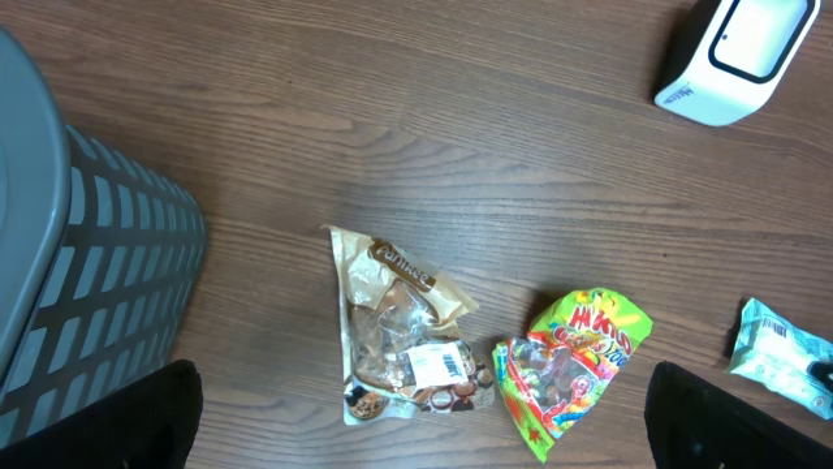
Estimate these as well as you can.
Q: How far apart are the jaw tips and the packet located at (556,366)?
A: 345 mm
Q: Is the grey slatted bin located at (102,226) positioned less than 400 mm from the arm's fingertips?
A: Yes
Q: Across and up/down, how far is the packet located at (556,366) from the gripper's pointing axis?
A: Right by 131 mm, down by 216 mm
